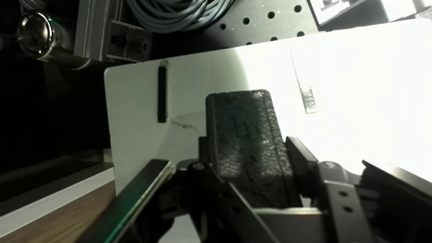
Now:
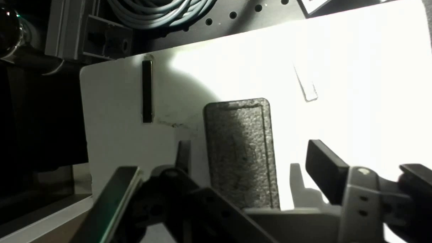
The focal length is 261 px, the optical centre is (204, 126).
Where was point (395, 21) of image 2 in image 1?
[399, 41]
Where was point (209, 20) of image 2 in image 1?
[223, 25]
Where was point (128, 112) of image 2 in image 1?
[146, 112]
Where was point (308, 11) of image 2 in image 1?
[319, 22]
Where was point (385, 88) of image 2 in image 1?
[381, 107]
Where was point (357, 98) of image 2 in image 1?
[354, 114]
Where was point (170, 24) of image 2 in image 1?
[187, 28]
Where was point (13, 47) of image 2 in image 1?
[48, 48]
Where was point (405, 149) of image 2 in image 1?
[394, 165]
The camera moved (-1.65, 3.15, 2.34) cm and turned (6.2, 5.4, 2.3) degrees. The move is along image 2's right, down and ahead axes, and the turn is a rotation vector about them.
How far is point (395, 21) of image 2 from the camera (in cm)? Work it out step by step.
In image 1: (399, 41)
Lens distortion: small
Without the rotation = (399, 41) rotated by (-6.2, -5.4, -2.3) degrees = (356, 69)
Disparity in y = 69 - 21 = 48 px
Pixels from centre = 69 - 126 = -57 px
Depth = (focal length * move down - pixels from centre * move ahead) / disparity = (261 * 3.15 - (-57) * 2.34) / 48 = (822.15 - (-133.38)) / 48 = 955.53 / 48 = 19.9 cm
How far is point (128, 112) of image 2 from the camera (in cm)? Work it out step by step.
In image 1: (146, 112)
Lens distortion: small
Without the rotation = (146, 112) rotated by (-6.2, -5.4, -2.3) degrees = (120, 143)
Disparity in y = 143 - 112 = 31 px
Pixels from centre = 143 - 126 = 17 px
Depth = (focal length * move down - pixels from centre * move ahead) / disparity = (261 * 3.15 - 17 * 2.34) / 31 = (822.15 - 39.78) / 31 = 782.37 / 31 = 25.2 cm
